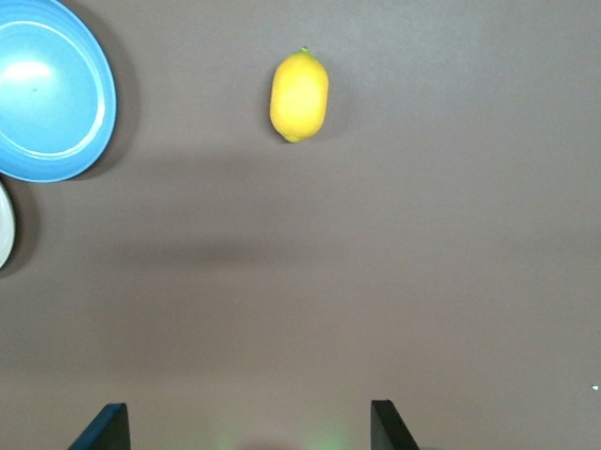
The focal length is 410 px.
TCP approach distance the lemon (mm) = 256
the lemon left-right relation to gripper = right
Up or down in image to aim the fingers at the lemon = up
